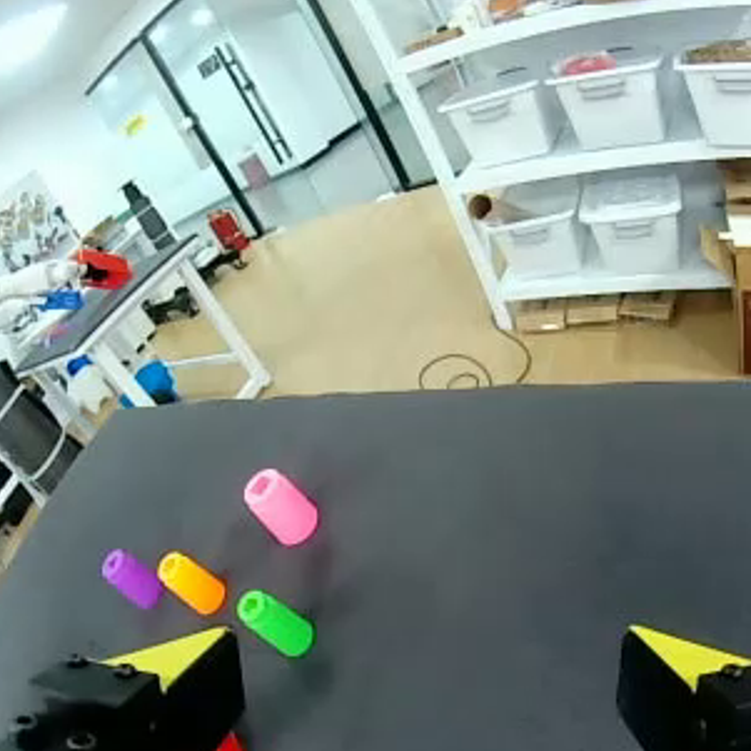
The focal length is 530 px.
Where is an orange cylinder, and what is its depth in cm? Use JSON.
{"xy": [203, 592], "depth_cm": 38.3}
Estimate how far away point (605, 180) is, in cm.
158.8
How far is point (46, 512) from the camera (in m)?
0.66
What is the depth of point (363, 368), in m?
2.01
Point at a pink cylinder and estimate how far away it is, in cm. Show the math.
Pixel: (290, 517)
Edge pixels: (252, 478), (309, 534)
Apparent span = sqrt((309 - 252)^2 + (534 - 478)^2) = 80 px
Real span: about 6.4 cm
Distance from the camera = focal length * real span / apparent span = 530 * 6.4 / 80 = 42.4 cm
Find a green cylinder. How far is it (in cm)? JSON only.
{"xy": [285, 629], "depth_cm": 32.4}
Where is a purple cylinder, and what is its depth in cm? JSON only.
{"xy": [123, 570], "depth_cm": 40.1}
